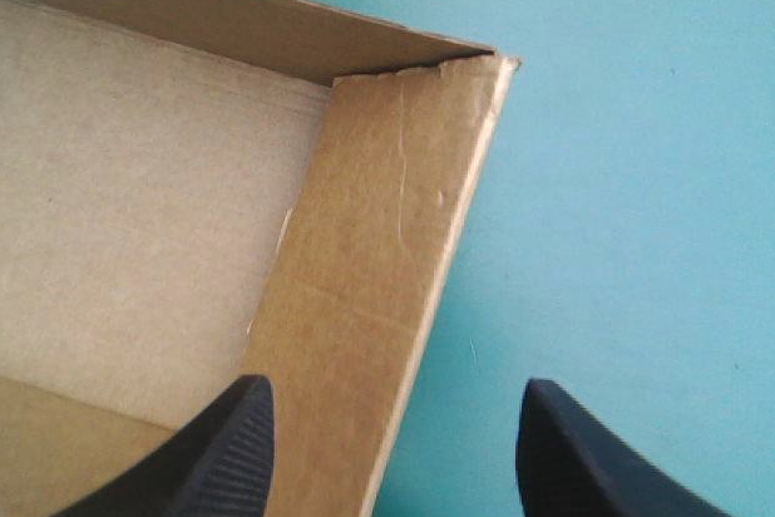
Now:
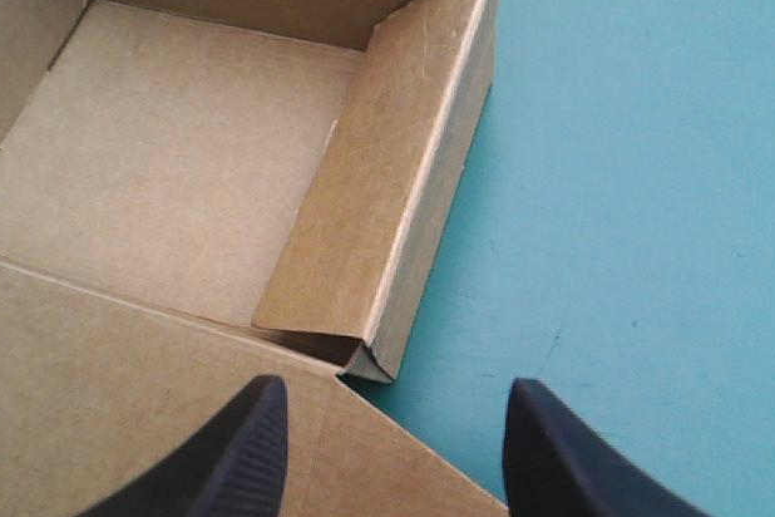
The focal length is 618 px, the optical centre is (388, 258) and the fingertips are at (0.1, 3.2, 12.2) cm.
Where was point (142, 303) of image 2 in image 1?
[73, 402]
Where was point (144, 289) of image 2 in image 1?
[74, 386]
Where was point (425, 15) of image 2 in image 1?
[401, 120]
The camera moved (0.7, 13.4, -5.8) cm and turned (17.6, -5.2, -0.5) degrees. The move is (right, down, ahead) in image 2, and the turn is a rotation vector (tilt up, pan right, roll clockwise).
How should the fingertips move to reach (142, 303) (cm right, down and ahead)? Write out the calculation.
In image 1: (73, 402)
Lens distortion: small
Without the rotation = (73, 402) rotated by (-17.6, 5.2, 0.5) degrees = (104, 610)
Disparity in y = 610 − 303 = 307 px
Pixels from centre = 610 − 258 = 352 px
Depth = (focal length × move down − pixels from centre × move ahead) / disparity = (618 × 13.4 − 352 × (-5.8)) / 307 = (8281.2 − (-2041.6)) / 307 = 10322.8 / 307 = 33.6 cm
Right of the camera = (x − centre x) × depth / focal length = (142 − 388) × 33.6 / 618 = -13.4 cm
Down from the camera = (y − centre y) × depth / focal length = (303 − 258) × 33.6 / 618 = 2.4 cm
Offset = (right, down, depth) − fingertips = (-13.4, 2.4, 33.6) − (0.1, 3.2, 12.2) = (-13.5, -0.8, 21.4) cm
If I closed now, would that point be between the fingertips? no
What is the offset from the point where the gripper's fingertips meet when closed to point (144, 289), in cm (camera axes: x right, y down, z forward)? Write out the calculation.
In image 1: (74, 386)
Lens distortion: small
Without the rotation = (74, 386) rotated by (-17.6, 5.2, 0.5) degrees = (108, 591)
Disparity in y = 591 − 289 = 302 px
Pixels from centre = 591 − 258 = 333 px
Depth = (focal length × move down − pixels from centre × move ahead) / disparity = (618 × 13.4 − 333 × (-5.8)) / 302 = (8281.2 − (-1931.4)) / 302 = 10212.6 / 302 = 33.8 cm
Right of the camera = (x − centre x) × depth / focal length = (144 − 388) × 33.8 / 618 = -13.3 cm
Down from the camera = (y − centre y) × depth / focal length = (289 − 258) × 33.8 / 618 = 1.7 cm
Offset = (right, down, depth) − fingertips = (-13.3, 1.7, 33.8) − (0.1, 3.2, 12.2) = (-13.4, -1.5, 21.6) cm
If I closed now, would that point be between the fingertips? no
